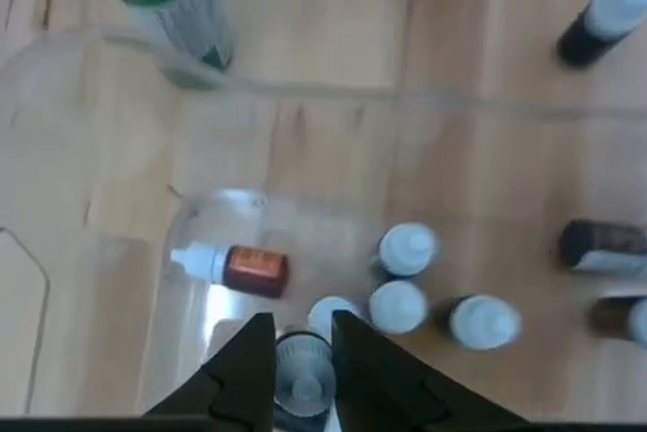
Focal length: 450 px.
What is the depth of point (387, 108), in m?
0.201
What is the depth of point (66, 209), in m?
0.215
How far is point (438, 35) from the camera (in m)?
0.202
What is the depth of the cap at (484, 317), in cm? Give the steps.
Real span ~ 1.7 cm
Endpoints: (484, 295), (484, 348)
Span in the image = 348 - 295 = 53 px
Distance = focal length * real span / span in the image = 450 * 1.7 / 53 = 14.4 cm
